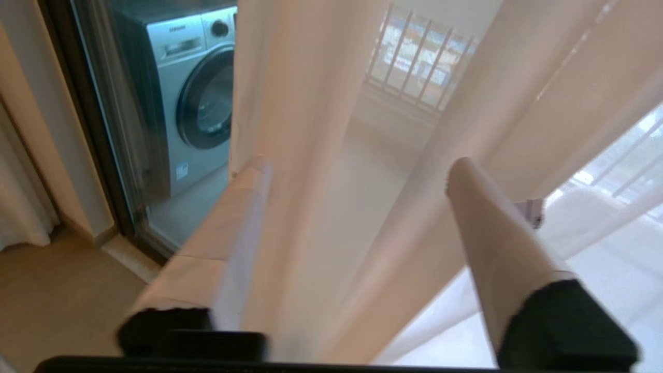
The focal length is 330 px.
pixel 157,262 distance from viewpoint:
1.29 m
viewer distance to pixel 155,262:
1.29 m
